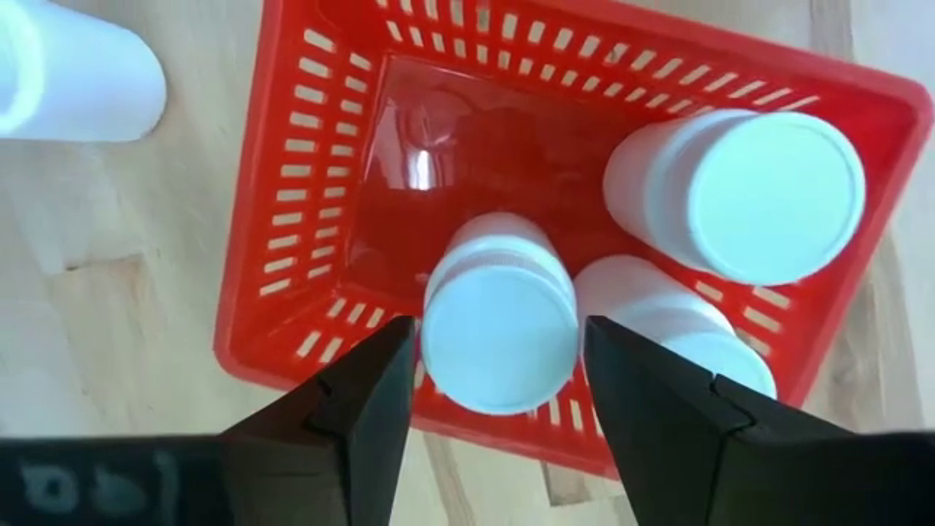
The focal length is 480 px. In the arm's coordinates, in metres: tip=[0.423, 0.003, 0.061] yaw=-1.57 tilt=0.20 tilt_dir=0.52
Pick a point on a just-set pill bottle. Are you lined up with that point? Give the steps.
Just-set pill bottle: at (498, 322)
Where the gripper would land: (511, 341)
Offset right in the picture ≈ -0.003 m
Offset up in the picture ≈ 0.006 m
Picture right, in the arm's axes = (cos(yaw), sin(yaw)) = (cos(-1.57), sin(-1.57)) = (0.001, -1.000)
Picture up, in the arm's axes = (-sin(yaw), cos(yaw)) = (1.000, 0.001)
Move = offset right × picture right + offset up × picture up = -0.003 × (0.001, -1.000) + 0.006 × (1.000, 0.001) = (0.006, 0.003) m
New position = tip + move = (0.423, 0.003) + (0.006, 0.003) = (0.429, 0.006) m
Length of the move = √(0.006² + 0.003²) = 0.007 m
Lined up (within 0.02 m)? 0.007 < 0.02, so yes
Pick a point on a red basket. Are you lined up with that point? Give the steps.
Red basket: at (482, 101)
Where the gripper would land: (511, 341)
Offset right in the picture ≈ -0.012 m
Offset up in the picture ≈ 0.062 m
Picture right, in the arm's axes = (cos(yaw), sin(yaw)) = (cos(-1.57), sin(-1.57)) = (0.001, -1.000)
Picture up, in the arm's axes = (-sin(yaw), cos(yaw)) = (1.000, 0.001)
Move = offset right × picture right + offset up × picture up = -0.012 × (0.001, -1.000) + 0.062 × (1.000, 0.001) = (0.062, 0.012) m
New position = tip + move = (0.423, 0.003) + (0.062, 0.012) = (0.485, 0.015) m
Length of the move = √(0.062² + 0.012²) = 0.063 m
Lined up (within 0.02 m)? 0.063 ≥ 0.02, so no
